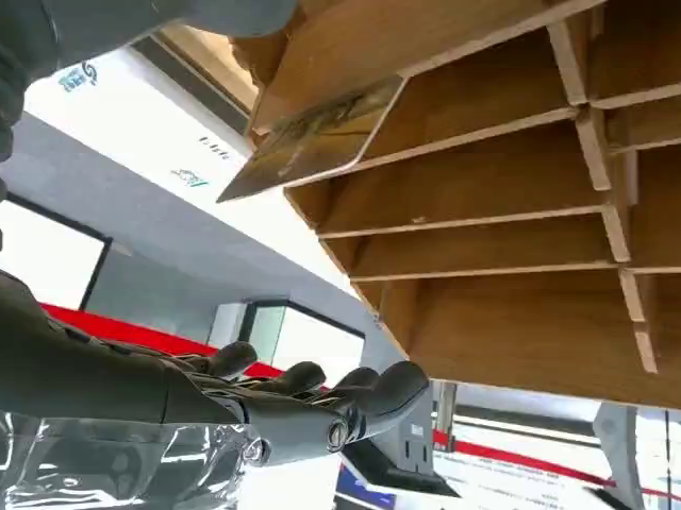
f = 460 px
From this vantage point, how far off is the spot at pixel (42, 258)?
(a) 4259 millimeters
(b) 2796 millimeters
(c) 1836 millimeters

b

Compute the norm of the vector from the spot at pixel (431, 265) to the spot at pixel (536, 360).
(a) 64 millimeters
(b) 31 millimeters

a

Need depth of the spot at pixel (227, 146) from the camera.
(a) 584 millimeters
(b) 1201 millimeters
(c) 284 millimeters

c

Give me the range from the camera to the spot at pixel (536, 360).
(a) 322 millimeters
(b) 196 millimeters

b

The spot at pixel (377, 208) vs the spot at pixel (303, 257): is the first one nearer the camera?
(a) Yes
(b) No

a

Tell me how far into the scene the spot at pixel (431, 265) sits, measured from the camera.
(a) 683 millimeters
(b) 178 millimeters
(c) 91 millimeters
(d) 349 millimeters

b

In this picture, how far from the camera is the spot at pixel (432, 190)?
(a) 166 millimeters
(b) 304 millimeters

a

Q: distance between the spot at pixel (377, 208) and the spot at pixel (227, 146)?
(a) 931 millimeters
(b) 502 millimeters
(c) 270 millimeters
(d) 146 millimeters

d

